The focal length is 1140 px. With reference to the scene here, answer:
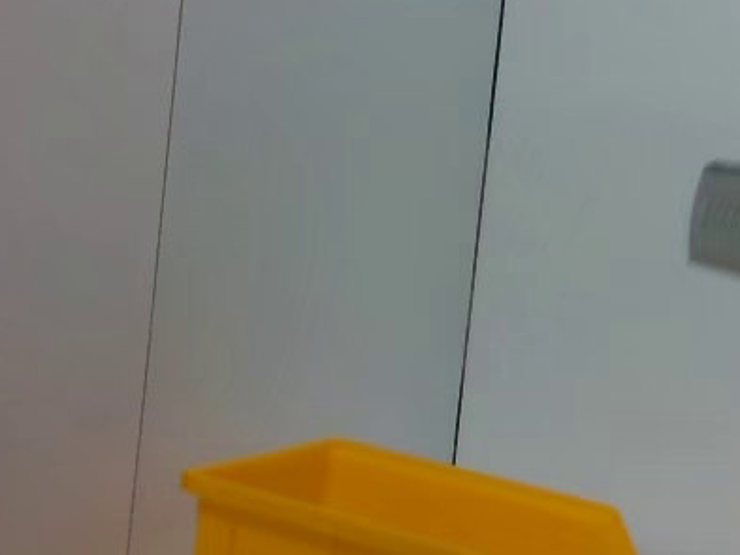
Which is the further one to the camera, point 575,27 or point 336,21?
point 575,27

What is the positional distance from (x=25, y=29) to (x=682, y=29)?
54.7 cm

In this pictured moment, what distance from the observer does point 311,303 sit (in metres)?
0.79

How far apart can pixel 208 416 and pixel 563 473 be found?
364 mm

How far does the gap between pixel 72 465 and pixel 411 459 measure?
0.614 ft

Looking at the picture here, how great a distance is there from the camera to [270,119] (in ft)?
2.38

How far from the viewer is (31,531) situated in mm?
601

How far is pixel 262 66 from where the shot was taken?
0.71 metres

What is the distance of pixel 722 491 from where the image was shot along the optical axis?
0.89 meters

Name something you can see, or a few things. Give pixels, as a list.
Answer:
- trash can (407, 529)

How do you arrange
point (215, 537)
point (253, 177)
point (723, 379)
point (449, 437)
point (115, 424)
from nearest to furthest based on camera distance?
1. point (215, 537)
2. point (115, 424)
3. point (253, 177)
4. point (723, 379)
5. point (449, 437)

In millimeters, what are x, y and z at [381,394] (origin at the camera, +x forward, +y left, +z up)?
(888, -9, -90)

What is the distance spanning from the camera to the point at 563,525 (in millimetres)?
609

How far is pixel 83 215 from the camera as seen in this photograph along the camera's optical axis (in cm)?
60.0

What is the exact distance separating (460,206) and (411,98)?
0.13 metres

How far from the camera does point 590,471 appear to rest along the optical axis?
944 mm

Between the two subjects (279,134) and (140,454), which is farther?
(279,134)

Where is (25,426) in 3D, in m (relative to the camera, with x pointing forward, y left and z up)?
(0.587, 0.175, -0.075)
